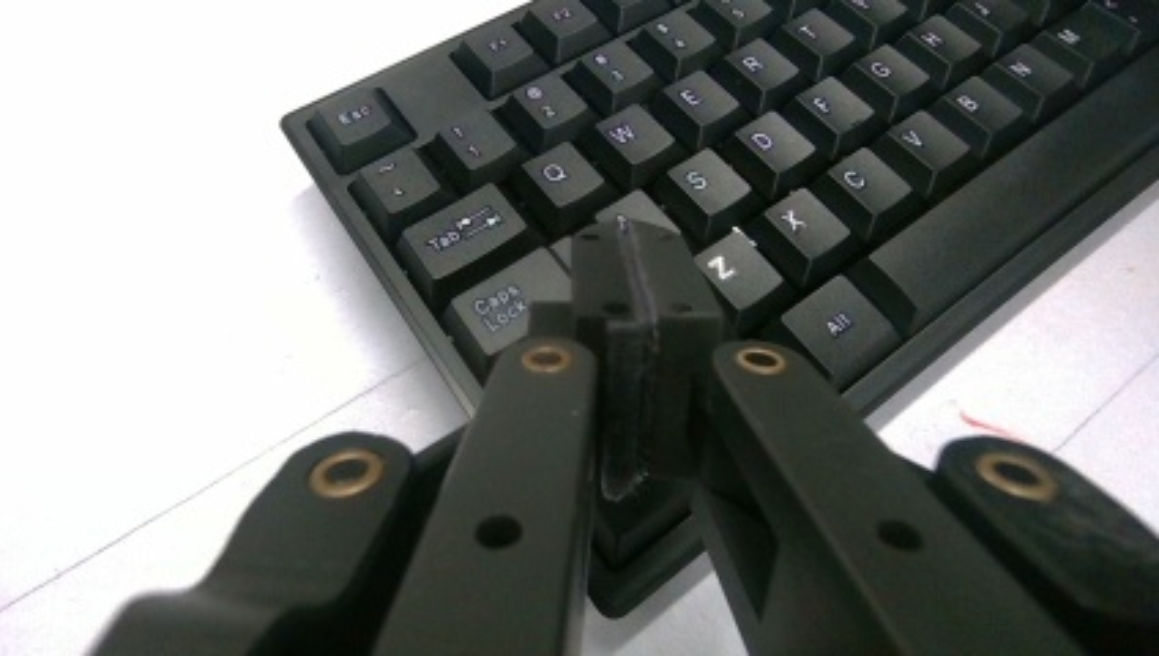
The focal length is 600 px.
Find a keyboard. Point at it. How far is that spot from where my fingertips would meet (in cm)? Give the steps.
Where the fingertips would meet: at (606, 302), depth ≈ 10.8 cm
Keyboard: at (878, 148), depth ≈ 13.0 cm
Forward = object depth - fingertip depth = 13.0 - 10.8 = 2.2 cm
Right of the fingertips ≈ 6.1 cm
Down from the fingertips ≈ -3.5 cm
Straight-line distance = √(forward² + right² + down²) = √(2.2² + 6.1² + (-3.5)²) = 7.4 cm
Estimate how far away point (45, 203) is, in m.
0.144
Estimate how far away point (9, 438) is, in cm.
11.8
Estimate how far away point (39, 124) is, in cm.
15.5
